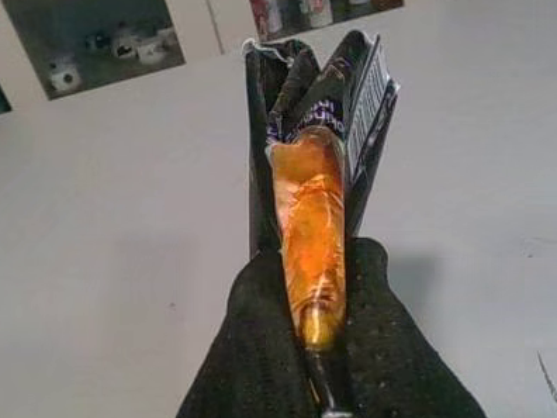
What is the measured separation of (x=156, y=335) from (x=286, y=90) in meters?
0.143

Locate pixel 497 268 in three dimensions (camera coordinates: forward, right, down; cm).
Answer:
(21.0, 7.9, 2.2)

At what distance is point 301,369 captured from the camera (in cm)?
6.7

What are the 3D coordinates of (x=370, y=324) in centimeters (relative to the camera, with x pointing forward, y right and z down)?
(7.1, 1.1, 1.4)

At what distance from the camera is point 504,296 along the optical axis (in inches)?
7.74

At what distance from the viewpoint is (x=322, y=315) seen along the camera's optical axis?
7.2cm

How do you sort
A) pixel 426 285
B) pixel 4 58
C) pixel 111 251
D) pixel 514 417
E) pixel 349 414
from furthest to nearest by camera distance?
pixel 4 58 → pixel 111 251 → pixel 426 285 → pixel 514 417 → pixel 349 414

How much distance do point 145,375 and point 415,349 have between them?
0.521 feet

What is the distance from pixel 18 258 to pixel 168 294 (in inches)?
4.35

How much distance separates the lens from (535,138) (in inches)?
10.93

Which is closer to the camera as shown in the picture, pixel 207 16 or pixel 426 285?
pixel 426 285

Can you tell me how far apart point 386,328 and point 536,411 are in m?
0.112

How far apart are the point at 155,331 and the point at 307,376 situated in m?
0.170

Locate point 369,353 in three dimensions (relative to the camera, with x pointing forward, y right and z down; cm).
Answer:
(6.8, 1.1, 1.7)

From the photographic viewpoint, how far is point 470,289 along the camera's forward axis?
20.4 centimetres

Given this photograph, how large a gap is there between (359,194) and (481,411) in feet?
0.168

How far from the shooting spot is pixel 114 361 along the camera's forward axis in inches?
8.55

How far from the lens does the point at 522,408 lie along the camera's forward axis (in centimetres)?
15.9

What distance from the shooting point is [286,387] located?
0.210 feet

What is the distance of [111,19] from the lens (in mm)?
899

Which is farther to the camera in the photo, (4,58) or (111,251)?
(4,58)

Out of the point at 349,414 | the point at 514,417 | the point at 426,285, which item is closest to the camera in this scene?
the point at 349,414

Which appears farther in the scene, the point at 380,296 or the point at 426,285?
the point at 426,285
